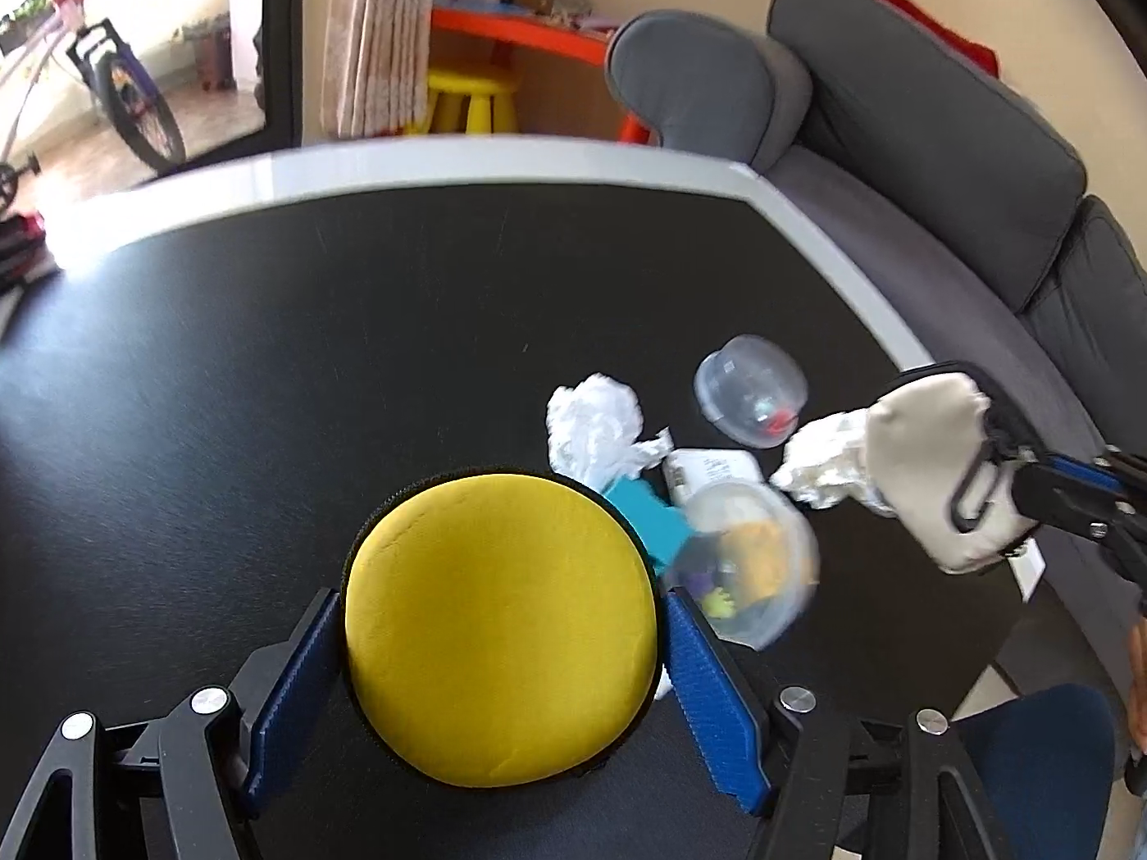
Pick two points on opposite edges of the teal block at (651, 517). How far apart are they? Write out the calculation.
Physical span ≈ 3.0 cm
Edge pixels: (625, 479), (676, 554)
Apparent span = √((676 - 625)² + (554 - 479)²) = 91 px
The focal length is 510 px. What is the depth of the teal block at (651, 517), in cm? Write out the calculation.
Distance = focal length × physical span / apparent span = 510 × 3.0 / 91 = 16.8 cm
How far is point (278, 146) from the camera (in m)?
1.100
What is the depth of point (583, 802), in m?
0.138
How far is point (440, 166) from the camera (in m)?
0.335
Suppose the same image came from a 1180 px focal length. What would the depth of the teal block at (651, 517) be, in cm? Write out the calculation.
Distance = focal length × physical span / apparent span = 1180 × 3.0 / 91 = 38.9 cm
